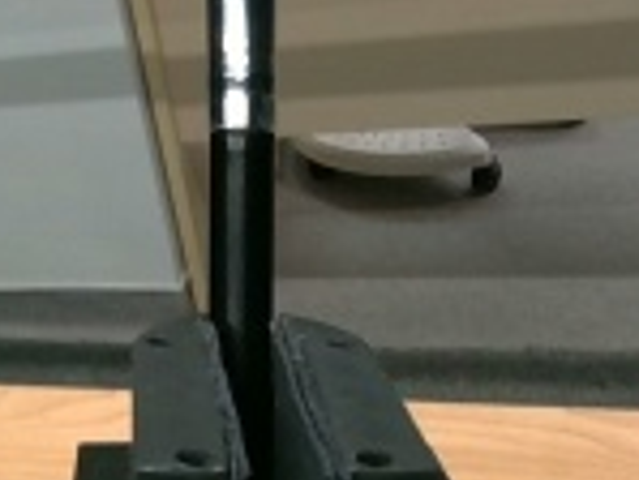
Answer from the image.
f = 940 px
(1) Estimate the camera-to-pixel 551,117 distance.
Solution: Seen from the camera, pixel 551,117 lies at a depth of 1.34m.
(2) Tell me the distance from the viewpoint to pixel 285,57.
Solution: Pixel 285,57 sits 1.35m from the camera.
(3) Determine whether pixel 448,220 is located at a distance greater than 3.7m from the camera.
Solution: No
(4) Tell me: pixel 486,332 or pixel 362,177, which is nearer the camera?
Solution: When pixel 486,332 and pixel 362,177 are compared by distance to the camera, the closer is pixel 486,332.
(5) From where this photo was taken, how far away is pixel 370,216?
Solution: Seen from the camera, pixel 370,216 lies at a depth of 1.82m.
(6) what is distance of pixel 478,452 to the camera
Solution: Looking through the camera, pixel 478,452 is about 0.37m away.
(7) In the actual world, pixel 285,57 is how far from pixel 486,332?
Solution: Between pixel 285,57 and pixel 486,332, the distance is 0.50m.
